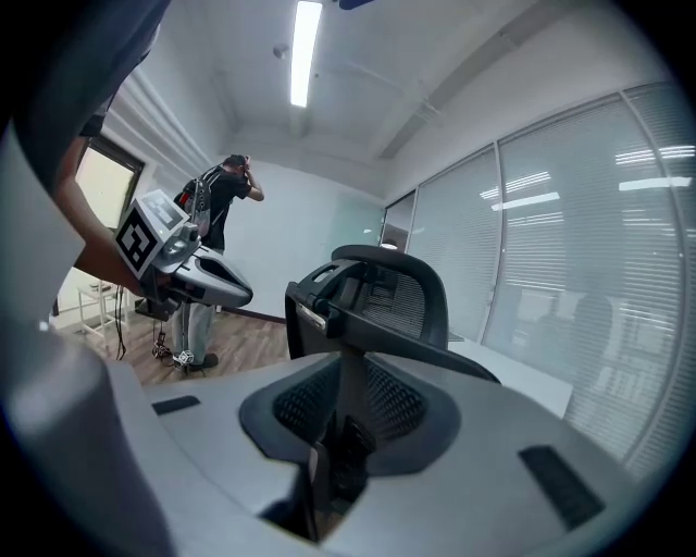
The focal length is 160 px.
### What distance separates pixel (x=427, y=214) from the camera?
About 5.2 feet.

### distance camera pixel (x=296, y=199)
About 7.6 feet.

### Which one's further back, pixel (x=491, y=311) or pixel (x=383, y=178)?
Pixel (x=383, y=178).

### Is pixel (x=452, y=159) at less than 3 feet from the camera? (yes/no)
No.

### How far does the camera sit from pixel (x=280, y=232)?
About 7.5 feet.

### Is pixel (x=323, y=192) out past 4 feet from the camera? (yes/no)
Yes.

